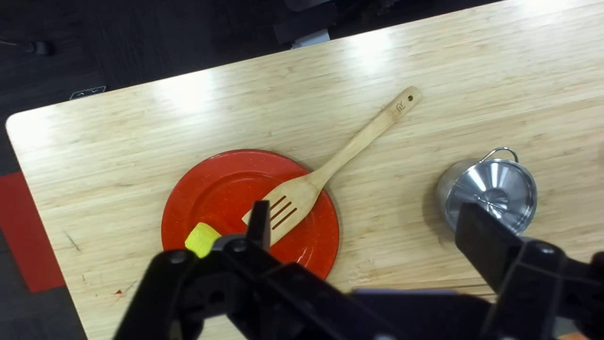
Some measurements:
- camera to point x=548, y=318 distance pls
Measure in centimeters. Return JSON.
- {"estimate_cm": 7.9}
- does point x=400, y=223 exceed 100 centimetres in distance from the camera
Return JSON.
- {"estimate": false}
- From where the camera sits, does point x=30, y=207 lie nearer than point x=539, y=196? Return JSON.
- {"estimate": false}
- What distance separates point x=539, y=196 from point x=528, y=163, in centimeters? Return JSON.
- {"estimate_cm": 5.6}
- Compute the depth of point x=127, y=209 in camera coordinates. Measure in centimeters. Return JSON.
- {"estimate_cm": 51.3}
